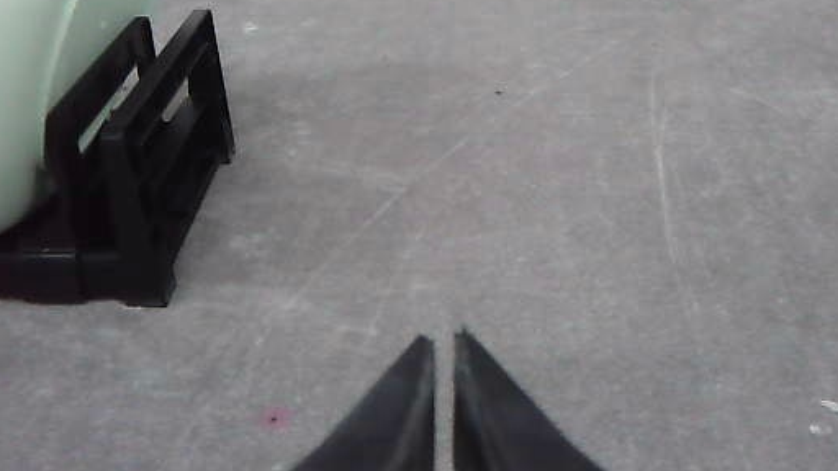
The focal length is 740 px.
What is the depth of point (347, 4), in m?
0.572
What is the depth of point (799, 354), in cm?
27.7
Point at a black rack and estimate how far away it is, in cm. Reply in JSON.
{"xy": [107, 237], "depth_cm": 29.1}
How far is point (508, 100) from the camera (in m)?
0.445
